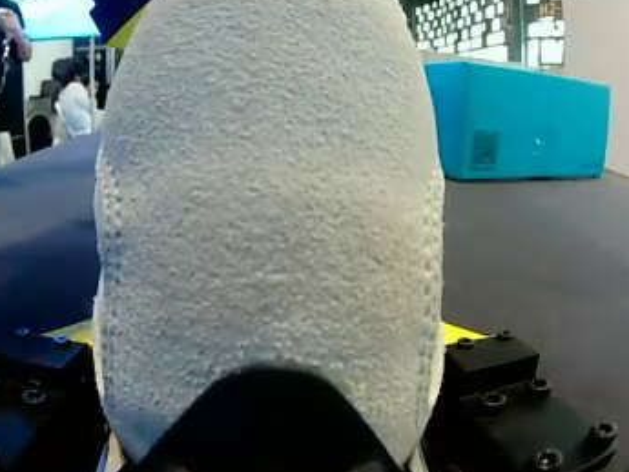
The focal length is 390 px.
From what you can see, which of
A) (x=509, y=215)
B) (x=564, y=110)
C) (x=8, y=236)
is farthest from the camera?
(x=564, y=110)

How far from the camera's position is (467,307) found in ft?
0.624

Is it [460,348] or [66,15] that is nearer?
[460,348]

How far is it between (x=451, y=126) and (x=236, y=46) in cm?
43.0

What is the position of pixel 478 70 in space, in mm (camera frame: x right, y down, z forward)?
(196, -182, 387)

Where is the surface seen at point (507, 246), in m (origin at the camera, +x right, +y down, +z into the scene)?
(0.143, 0.013, 0.260)

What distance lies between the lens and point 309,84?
0.061 metres

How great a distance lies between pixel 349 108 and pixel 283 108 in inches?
0.44

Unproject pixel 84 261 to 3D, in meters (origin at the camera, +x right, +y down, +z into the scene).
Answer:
(-0.142, 0.021, 0.210)

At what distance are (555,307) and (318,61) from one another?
0.195 m

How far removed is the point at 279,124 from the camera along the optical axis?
0.059 m

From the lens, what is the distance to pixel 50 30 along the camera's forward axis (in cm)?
147.6

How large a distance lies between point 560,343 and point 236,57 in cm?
18.4

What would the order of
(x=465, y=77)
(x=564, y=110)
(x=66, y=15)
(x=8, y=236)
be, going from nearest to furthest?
(x=8, y=236)
(x=465, y=77)
(x=564, y=110)
(x=66, y=15)

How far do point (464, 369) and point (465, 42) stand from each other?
7244mm

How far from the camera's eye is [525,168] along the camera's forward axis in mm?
445

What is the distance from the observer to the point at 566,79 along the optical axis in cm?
41.0

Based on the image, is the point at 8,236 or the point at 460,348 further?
the point at 8,236

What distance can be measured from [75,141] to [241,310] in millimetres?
781

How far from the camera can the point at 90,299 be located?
0.565ft

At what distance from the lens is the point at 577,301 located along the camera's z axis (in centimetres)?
18.5

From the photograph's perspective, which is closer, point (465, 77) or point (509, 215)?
point (509, 215)

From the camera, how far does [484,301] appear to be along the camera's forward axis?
0.639ft
